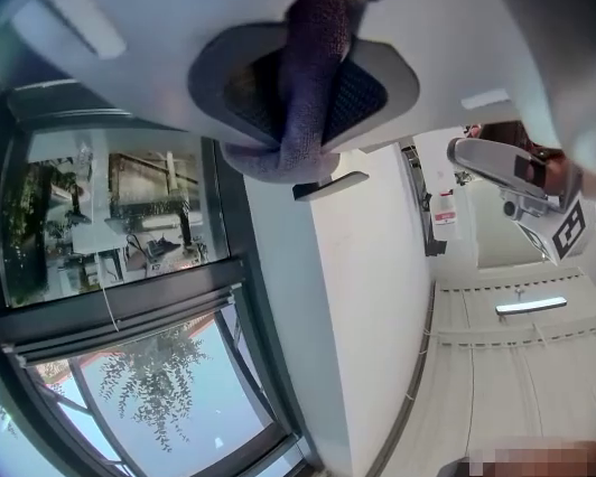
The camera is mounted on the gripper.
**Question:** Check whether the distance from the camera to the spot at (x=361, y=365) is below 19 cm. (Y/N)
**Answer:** N

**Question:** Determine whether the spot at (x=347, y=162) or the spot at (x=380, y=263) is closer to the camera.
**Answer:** spot at (x=347, y=162)

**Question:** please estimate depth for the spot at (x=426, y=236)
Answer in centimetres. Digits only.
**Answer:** 242.2

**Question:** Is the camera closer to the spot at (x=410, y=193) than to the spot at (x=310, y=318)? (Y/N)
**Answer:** N

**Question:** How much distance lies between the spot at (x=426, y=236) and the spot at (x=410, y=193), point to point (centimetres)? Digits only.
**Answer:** 114.7

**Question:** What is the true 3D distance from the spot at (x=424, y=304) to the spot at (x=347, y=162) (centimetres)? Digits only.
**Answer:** 246.4

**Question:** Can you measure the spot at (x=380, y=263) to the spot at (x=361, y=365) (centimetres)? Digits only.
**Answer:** 37.4

